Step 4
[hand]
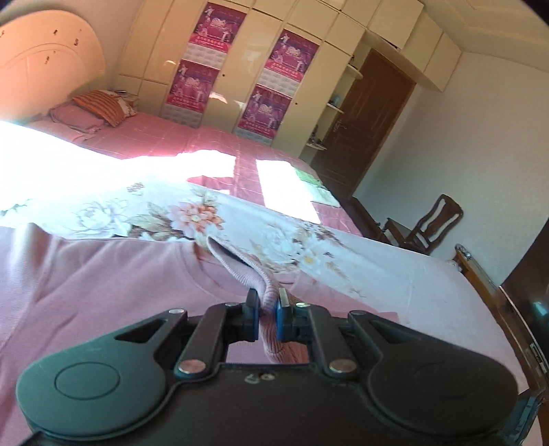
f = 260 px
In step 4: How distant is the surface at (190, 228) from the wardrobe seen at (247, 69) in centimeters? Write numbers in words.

two hundred twenty-seven centimetres

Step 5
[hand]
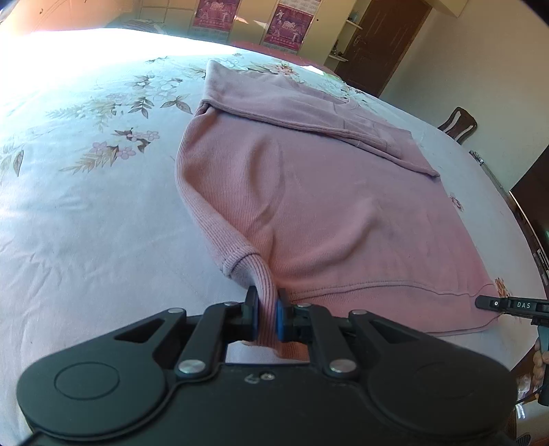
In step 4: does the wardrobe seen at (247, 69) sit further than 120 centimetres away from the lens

yes

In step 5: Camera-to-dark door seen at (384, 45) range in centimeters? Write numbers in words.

two hundred fifty-four centimetres

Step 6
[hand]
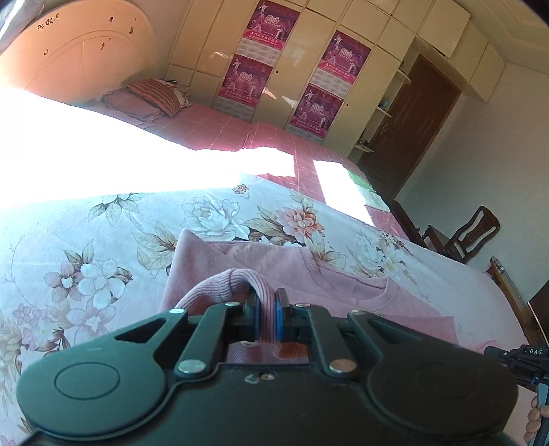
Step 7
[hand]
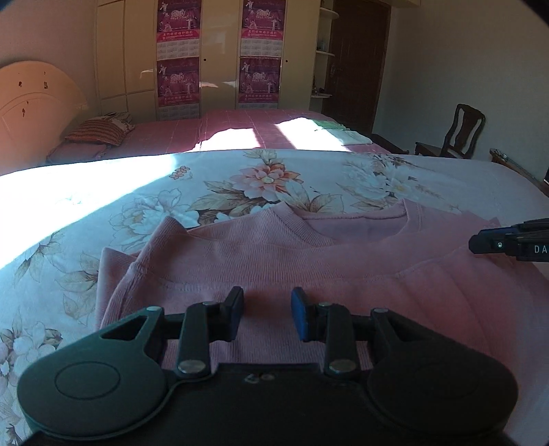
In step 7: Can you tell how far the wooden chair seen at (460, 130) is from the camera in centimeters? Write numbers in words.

one hundred eighty-nine centimetres

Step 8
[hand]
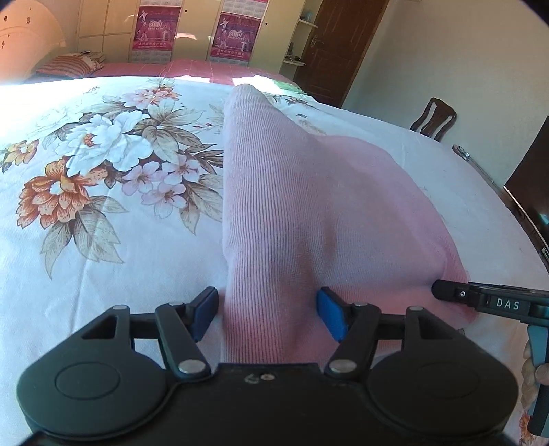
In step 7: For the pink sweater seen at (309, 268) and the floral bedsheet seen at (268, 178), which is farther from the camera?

the floral bedsheet

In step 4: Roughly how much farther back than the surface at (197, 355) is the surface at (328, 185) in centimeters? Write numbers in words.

three hundred thirty-eight centimetres

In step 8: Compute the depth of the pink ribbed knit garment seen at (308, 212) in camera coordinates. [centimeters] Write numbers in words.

sixteen centimetres

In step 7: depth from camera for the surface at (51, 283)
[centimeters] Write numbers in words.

eighteen centimetres

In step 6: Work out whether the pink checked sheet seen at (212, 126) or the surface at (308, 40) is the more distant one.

the surface at (308, 40)

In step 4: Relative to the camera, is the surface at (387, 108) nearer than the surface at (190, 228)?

no

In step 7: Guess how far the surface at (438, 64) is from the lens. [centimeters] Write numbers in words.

one hundred eighty-nine centimetres

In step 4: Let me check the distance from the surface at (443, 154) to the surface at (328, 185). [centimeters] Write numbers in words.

one hundred sixty-four centimetres

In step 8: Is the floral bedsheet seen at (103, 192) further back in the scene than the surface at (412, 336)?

yes

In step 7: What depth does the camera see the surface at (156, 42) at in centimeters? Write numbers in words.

one hundred sixty-three centimetres

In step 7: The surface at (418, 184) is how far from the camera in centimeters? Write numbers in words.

thirty-eight centimetres

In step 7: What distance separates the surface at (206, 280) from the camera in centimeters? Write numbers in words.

nineteen centimetres

